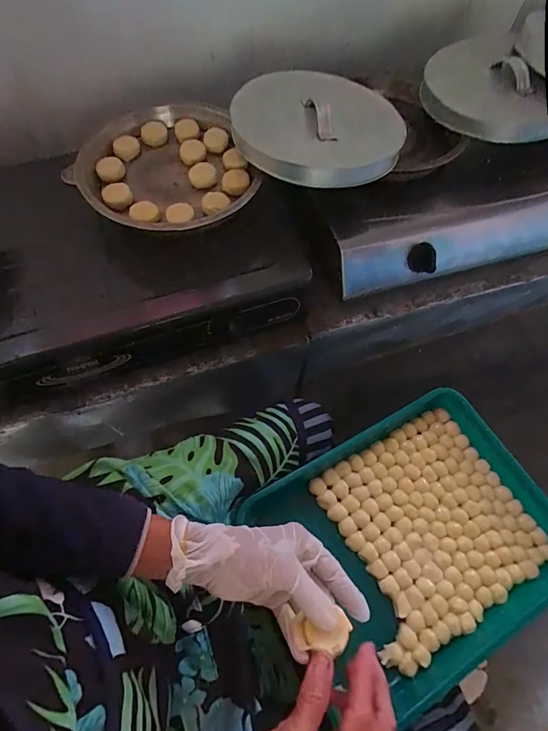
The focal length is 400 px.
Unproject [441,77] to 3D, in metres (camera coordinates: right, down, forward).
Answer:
(0.291, -0.502, 0.697)

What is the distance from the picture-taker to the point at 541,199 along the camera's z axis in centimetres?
67.0

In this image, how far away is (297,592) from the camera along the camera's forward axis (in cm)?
32.7

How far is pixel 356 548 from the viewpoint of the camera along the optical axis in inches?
19.62

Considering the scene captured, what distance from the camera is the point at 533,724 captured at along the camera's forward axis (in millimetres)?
777

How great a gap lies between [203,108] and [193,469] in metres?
0.551

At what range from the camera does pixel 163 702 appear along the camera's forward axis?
13.24 inches

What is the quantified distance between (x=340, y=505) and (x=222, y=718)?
0.249m

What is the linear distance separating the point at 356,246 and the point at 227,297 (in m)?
0.212

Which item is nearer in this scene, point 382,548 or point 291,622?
point 291,622

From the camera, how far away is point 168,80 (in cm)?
70.1

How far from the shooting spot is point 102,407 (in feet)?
2.022

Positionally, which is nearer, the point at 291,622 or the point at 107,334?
the point at 291,622

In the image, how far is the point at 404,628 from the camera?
0.462 meters

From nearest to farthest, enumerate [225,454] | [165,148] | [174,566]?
[174,566] < [225,454] < [165,148]

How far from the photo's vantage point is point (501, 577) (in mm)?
488

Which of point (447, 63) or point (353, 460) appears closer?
point (353, 460)

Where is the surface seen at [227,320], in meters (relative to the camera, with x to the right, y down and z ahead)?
(-0.068, -0.066, 0.579)

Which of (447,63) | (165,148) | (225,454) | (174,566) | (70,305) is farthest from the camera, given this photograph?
(447,63)

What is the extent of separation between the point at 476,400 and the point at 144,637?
105.3 cm

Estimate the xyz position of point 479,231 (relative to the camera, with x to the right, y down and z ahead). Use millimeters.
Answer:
(348, -226, 677)

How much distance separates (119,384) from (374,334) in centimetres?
43.6

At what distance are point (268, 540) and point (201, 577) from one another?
63 millimetres
